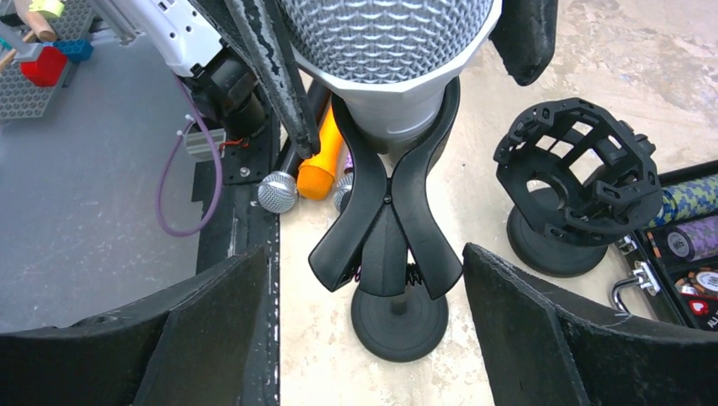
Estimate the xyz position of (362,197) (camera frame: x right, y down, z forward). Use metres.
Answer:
(-0.001, -0.004, 0.131)

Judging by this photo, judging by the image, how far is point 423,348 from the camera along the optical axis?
1.294 ft

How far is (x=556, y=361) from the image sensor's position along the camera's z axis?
0.078 metres

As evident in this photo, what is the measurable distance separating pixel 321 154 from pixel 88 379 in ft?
1.406

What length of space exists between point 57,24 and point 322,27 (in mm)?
934

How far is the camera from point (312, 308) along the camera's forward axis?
0.441 m

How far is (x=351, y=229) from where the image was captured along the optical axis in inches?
5.12

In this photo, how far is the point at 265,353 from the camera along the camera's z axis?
0.425 metres

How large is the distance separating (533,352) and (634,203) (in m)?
0.183

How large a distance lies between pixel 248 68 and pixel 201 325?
417mm

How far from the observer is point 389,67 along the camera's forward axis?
0.066m

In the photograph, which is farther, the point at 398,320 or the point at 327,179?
the point at 327,179

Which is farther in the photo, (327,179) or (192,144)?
(192,144)

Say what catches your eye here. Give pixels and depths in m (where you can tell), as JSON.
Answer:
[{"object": "black shock mount", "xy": [585, 169]}, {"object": "orange microphone", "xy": [320, 173], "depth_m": 0.464}, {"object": "chip case", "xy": [678, 229], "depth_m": 0.380}]

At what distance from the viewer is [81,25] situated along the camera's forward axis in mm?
692

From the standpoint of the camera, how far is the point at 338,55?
0.067 meters

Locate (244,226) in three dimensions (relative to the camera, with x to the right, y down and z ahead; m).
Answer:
(-0.164, 0.025, 0.495)

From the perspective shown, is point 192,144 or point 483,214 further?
point 192,144
